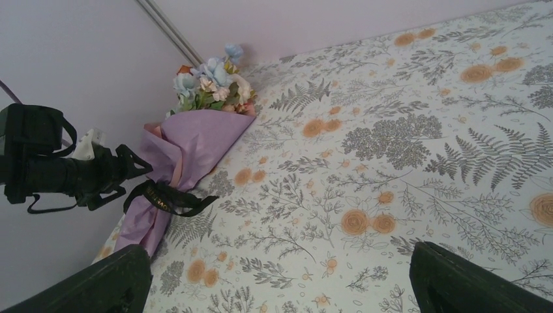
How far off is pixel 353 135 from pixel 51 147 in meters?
0.47

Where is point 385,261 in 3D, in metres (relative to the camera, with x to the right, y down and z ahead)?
(0.134, 0.128, 0.348)

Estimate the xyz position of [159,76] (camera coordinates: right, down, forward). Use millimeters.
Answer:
(-352, -245, 829)

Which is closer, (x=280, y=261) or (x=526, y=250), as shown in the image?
(x=526, y=250)

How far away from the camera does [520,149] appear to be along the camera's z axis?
344 millimetres

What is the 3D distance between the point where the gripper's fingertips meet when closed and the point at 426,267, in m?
0.05

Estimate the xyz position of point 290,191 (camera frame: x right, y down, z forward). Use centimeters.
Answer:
(2.2, 5.6, 49.0)

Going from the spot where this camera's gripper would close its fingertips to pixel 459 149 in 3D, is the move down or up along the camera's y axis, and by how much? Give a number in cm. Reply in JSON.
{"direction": "up", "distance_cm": 4.7}

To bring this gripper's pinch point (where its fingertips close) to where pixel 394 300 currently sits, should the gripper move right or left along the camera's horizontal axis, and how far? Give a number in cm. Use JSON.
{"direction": "right", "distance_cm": 13.2}

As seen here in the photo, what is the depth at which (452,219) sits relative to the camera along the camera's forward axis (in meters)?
0.34

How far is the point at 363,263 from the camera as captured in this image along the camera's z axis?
1.177 ft

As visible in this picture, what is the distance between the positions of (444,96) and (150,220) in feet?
1.93

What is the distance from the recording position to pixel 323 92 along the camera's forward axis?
603 mm

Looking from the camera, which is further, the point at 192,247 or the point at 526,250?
the point at 192,247

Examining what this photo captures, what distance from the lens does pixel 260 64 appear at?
32.61 inches

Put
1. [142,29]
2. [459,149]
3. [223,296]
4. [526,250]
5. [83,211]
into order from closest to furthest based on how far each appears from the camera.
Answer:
[526,250]
[459,149]
[223,296]
[83,211]
[142,29]

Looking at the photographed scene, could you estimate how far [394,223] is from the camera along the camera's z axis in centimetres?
37.0

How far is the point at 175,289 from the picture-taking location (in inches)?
19.33

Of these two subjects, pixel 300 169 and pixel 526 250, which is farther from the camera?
pixel 300 169

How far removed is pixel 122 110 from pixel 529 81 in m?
0.85

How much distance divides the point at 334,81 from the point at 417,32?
0.19 metres

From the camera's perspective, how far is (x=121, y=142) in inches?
29.43

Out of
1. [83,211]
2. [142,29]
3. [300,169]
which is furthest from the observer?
[142,29]

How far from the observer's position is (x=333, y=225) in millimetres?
412

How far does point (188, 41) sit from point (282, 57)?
12.35 inches

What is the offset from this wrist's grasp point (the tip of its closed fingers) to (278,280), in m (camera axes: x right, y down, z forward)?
(0.000, 0.142, 0.308)

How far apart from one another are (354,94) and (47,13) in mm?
696
